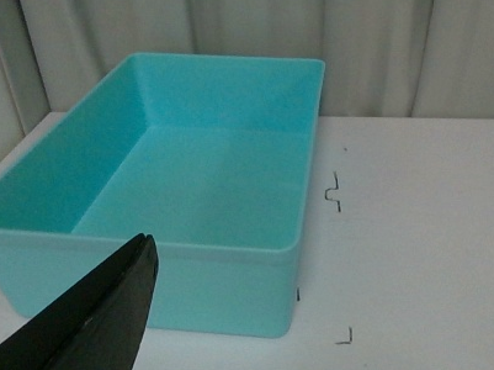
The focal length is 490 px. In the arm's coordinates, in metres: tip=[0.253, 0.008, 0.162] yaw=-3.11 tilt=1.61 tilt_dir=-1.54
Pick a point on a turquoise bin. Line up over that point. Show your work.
Turquoise bin: at (280, 257)
Spot straight below the gripper: below the image
Error right in the image ~ -0.019 m
Error up in the image ~ 0.158 m
Image right, in the arm's axes = (cos(yaw), sin(yaw)) = (cos(-3.11), sin(-3.11)) = (-1.000, -0.032)
Image up, in the arm's axes = (-sin(yaw), cos(yaw)) = (0.032, -1.000)
Move = error right * image right + error up * image up = -0.019 * (-1.000, -0.032) + 0.158 * (0.032, -1.000) = (0.024, -0.157) m
Goal = tip + move = (0.253, 0.008) + (0.024, -0.157) = (0.277, -0.149) m
Distance to move = sqrt(0.024**2 + (-0.157)**2) = 0.159 m
Lined up before the move (within 0.02 m)? 0.159 >= 0.02, so no
